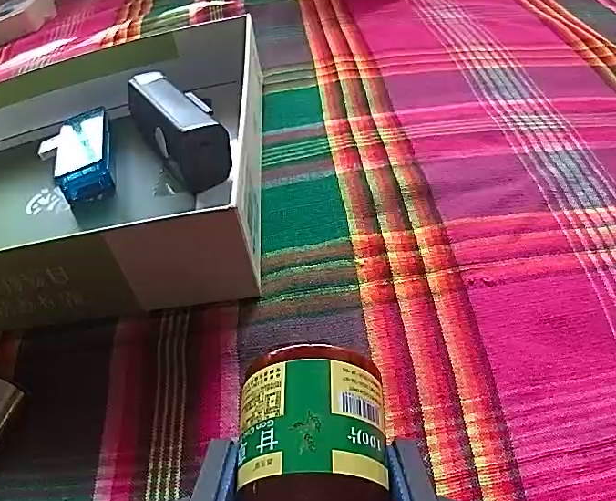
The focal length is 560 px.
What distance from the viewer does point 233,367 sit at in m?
0.15

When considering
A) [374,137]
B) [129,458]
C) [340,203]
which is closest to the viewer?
[129,458]

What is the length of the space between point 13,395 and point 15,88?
184mm

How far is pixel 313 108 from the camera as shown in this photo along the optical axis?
0.810ft

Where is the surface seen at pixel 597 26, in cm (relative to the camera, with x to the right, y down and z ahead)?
(17.6, -14.2, 29.4)

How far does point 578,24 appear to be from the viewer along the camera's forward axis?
0.30m

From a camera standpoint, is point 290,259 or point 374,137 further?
point 374,137

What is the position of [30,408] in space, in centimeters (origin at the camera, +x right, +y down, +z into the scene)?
(-8.4, 4.6, 15.0)

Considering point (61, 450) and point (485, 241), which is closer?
point (61, 450)

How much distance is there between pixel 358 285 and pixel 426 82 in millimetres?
131

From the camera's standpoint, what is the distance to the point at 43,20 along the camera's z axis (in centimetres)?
46.1

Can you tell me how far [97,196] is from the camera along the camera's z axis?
0.717 ft

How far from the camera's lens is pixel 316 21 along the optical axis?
32.8cm

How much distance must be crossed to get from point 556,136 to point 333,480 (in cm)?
17.4

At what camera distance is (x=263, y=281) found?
172mm

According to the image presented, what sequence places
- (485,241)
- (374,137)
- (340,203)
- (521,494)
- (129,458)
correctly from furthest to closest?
(374,137), (340,203), (485,241), (129,458), (521,494)

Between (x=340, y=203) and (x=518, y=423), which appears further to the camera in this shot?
(x=340, y=203)

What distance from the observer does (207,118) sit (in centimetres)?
19.9

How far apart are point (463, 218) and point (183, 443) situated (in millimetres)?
113

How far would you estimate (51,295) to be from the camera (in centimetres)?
16.1

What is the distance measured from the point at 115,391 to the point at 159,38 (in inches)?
6.91

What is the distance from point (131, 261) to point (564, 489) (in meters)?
0.13

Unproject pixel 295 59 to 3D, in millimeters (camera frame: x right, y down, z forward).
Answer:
(-6, -102, 288)
